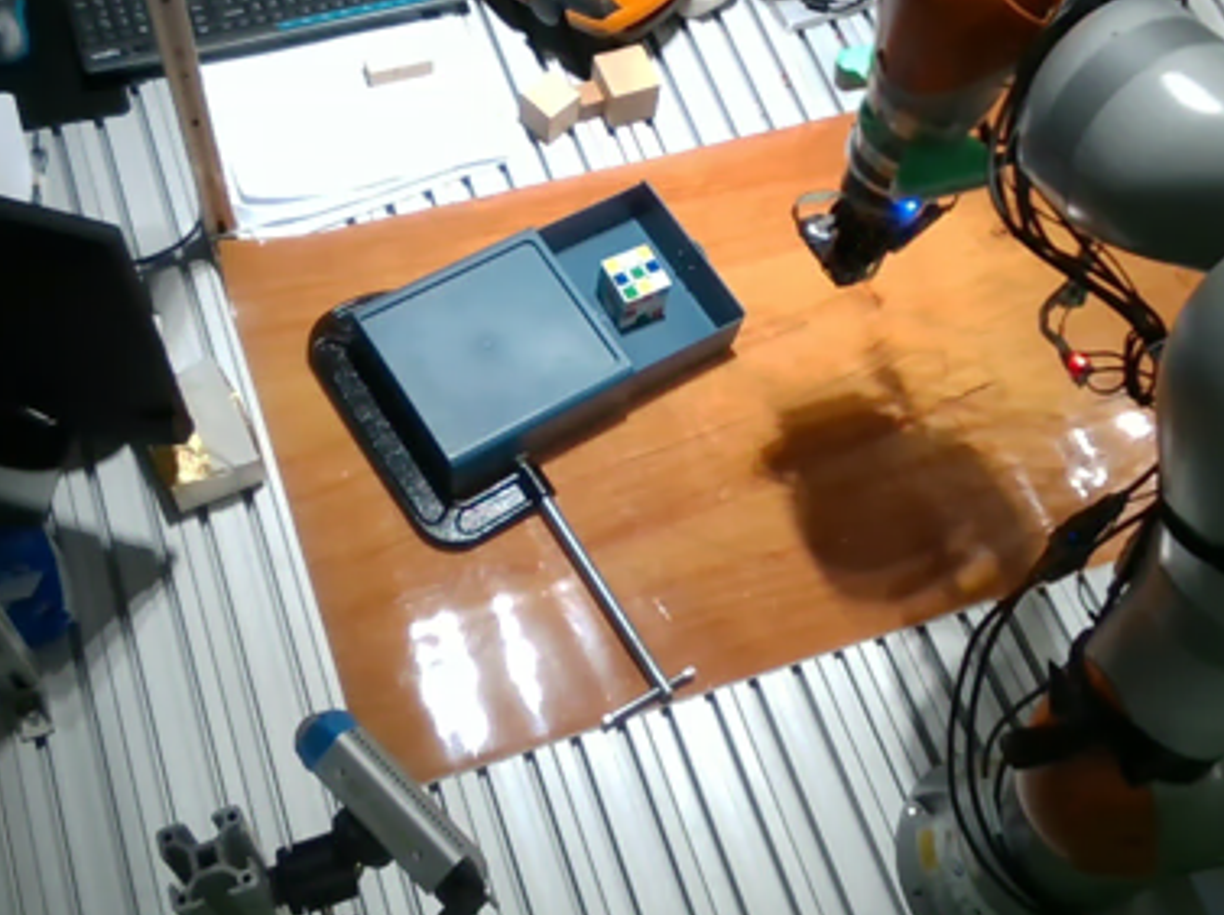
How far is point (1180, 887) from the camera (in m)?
0.973
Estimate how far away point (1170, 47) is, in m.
0.841
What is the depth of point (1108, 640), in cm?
93.9
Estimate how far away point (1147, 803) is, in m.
0.927
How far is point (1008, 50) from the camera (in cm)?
99.7
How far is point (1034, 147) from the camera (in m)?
0.897
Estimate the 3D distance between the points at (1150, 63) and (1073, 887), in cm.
53.8
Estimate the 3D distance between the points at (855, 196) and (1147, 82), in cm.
39.5
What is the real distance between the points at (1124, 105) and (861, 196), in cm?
38.1
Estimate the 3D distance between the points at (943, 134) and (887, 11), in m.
0.113
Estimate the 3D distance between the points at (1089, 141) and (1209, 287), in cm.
14.6
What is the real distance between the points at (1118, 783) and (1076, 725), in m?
0.044
